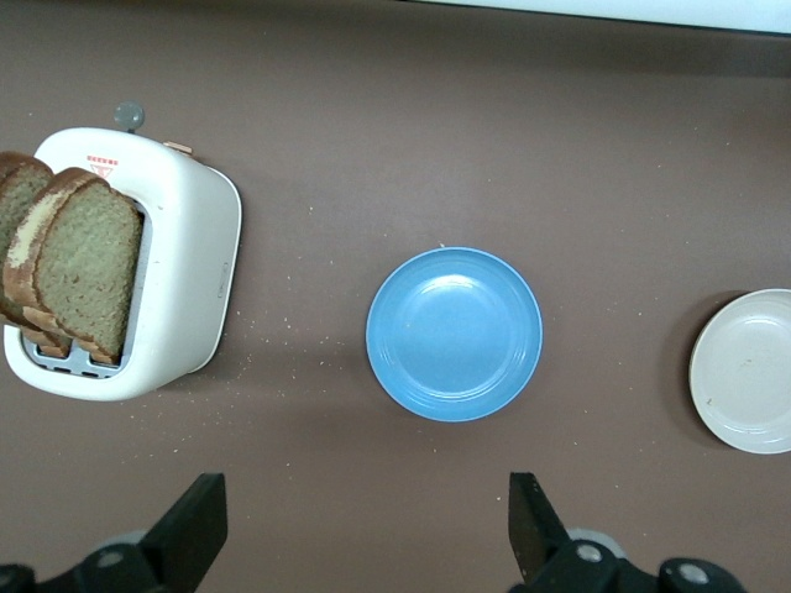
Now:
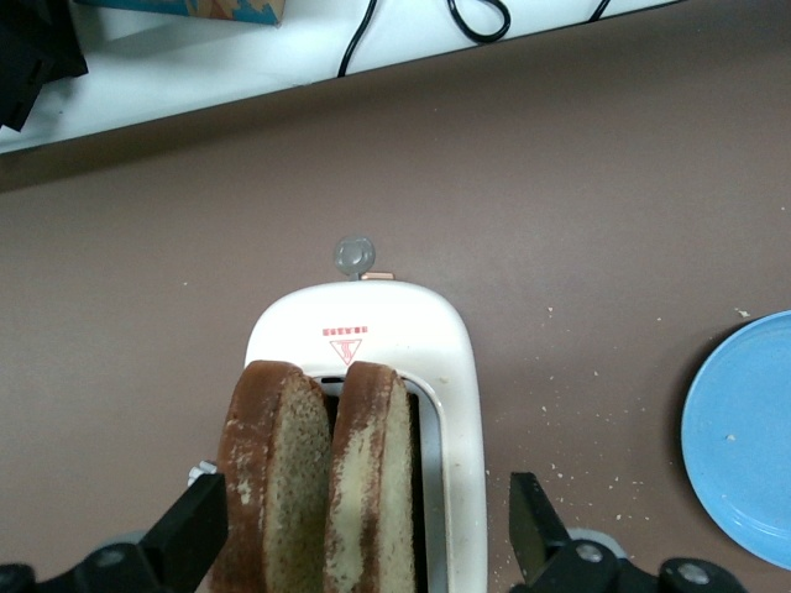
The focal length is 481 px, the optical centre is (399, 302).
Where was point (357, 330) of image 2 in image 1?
[111, 162]
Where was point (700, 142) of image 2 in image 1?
[449, 116]
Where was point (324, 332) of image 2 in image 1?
[88, 158]
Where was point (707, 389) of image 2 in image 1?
[398, 289]
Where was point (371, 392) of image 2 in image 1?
[71, 179]
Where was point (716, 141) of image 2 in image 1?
[460, 118]
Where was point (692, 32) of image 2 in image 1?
[467, 32]
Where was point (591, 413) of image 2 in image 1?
[321, 289]
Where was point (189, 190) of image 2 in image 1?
[47, 36]
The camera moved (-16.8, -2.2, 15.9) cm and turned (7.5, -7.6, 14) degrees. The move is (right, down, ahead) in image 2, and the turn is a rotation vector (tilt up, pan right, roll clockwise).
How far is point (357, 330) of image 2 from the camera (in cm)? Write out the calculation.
Same point in image 1: (111, 162)
Lens distortion: small
Without the rotation = (111, 162) rotated by (-7.5, 7.6, -14) degrees = (180, 294)
Parallax in x = 180 - 357 = -177 px
Pixels from centre = 180 - 399 = -219 px
Depth = (focal length · move right - pixels from centre · move ahead) / parallax = (481 · (-16.8) - (-219) · 15.9) / (-177) = (-8080.8 - (-3482.1)) / (-177) = -4598.7 / (-177) = 26.0 cm
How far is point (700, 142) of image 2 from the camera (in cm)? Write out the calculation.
Same point in image 1: (449, 116)
Lens distortion: small
Without the rotation = (449, 116) rotated by (-7.5, 7.6, -14) degrees = (472, 168)
Parallax in x = 472 - 700 = -228 px
Pixels from centre = 472 - 399 = 73 px
Depth = (focal length · move right - pixels from centre · move ahead) / parallax = (481 · (-16.8) - 73 · 15.9) / (-228) = (-8080.8 - 1160.7) / (-228) = -9241.5 / (-228) = 40.5 cm
